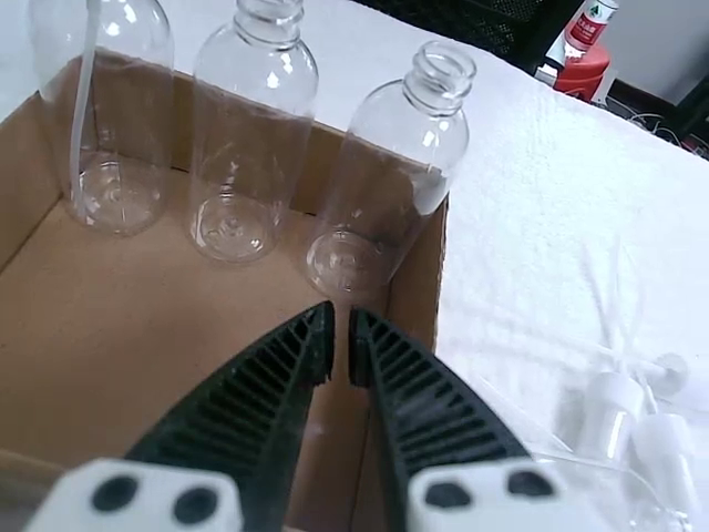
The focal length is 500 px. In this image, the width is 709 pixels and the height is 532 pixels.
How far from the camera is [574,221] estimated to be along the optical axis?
1.138ft

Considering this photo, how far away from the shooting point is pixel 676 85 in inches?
68.65

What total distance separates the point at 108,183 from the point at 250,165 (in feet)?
0.201

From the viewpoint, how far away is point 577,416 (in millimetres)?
245

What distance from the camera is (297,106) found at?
0.173m

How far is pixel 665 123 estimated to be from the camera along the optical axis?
183.8cm

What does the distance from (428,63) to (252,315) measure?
0.420ft

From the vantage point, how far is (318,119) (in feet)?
1.061

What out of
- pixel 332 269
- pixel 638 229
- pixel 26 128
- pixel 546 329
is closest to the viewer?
pixel 26 128

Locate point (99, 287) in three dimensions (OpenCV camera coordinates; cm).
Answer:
(-10.7, 0.9, 20.4)

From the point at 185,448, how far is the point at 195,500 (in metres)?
0.015

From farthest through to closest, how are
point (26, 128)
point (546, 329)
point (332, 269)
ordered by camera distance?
point (546, 329)
point (332, 269)
point (26, 128)

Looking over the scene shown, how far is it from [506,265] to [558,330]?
0.047 m

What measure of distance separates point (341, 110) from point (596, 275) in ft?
0.649

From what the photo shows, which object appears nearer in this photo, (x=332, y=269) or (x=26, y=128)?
(x=26, y=128)

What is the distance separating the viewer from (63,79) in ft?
0.518

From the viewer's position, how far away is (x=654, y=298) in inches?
12.74

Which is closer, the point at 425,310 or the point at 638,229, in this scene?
the point at 425,310

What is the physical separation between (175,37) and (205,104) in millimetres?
194

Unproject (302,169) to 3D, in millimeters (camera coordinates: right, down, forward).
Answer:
(-28, -45, 232)

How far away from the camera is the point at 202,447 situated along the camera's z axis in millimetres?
88

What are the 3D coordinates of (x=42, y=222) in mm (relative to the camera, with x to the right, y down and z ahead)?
(-137, -19, 213)

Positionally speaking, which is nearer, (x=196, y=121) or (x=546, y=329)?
(x=196, y=121)
